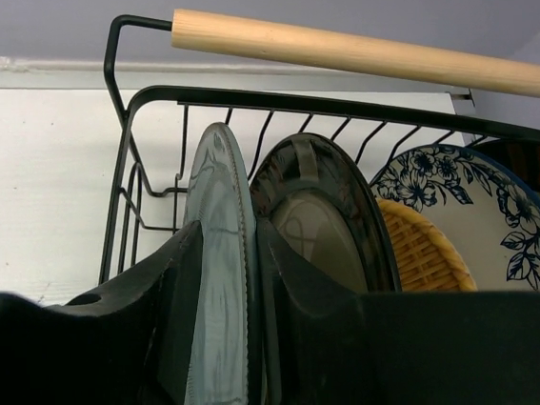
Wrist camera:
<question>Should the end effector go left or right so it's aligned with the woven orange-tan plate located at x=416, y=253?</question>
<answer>right</answer>
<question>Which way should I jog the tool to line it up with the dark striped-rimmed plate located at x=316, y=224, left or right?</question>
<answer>right</answer>
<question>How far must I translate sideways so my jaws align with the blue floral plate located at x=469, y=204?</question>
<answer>15 cm right</answer>
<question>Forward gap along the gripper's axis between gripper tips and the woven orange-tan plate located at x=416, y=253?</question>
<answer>around 4 cm</answer>
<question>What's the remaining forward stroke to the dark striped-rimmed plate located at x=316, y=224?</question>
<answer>around 4 cm</answer>
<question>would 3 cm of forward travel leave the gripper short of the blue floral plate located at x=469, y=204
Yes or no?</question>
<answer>yes</answer>
